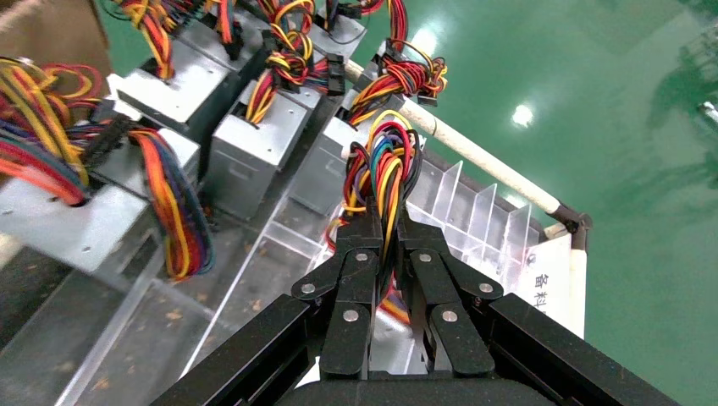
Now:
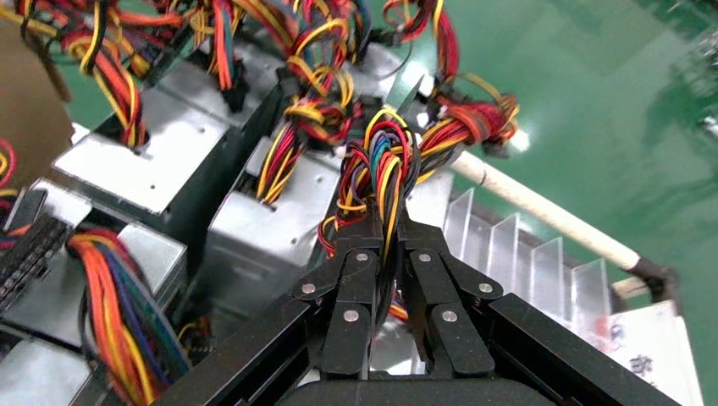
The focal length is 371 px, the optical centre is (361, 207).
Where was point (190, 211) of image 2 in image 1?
[201, 126]
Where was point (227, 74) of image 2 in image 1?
[228, 33]
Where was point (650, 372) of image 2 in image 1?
[546, 285]
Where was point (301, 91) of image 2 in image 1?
[278, 47]
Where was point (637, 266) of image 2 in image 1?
[558, 211]
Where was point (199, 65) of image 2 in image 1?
[208, 25]
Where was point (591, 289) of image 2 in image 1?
[519, 228]
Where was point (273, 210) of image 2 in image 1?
[257, 128]
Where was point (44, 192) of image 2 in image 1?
[114, 102]
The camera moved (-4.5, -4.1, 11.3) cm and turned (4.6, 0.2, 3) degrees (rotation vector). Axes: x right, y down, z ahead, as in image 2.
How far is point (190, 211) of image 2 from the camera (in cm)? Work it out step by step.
Same point in image 1: (201, 126)
Lens distortion: small
Without the rotation = (201, 126) rotated by (-4.6, -0.2, -3) degrees = (198, 165)
Parallax in y = 165 − 211 = -46 px
Pixels from centre = 165 − 207 = -42 px
Depth = (focal length × move down − pixels from centre × move ahead) ÷ parallax = (371 × (-4.1) − (-42) × 11.3) ÷ (-46) = (-1521.1 − (-474.6)) ÷ (-46) = -1046.5 ÷ (-46) = 22.8 cm
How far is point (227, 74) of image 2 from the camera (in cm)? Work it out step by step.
Same point in image 1: (228, 33)
Lens distortion: small
Without the rotation = (228, 33) rotated by (-4.6, -0.2, -3) degrees = (223, 75)
Parallax in x = 223 − 227 = -4 px, too small to triangulate
Depth by eye ≈ 21.6 cm
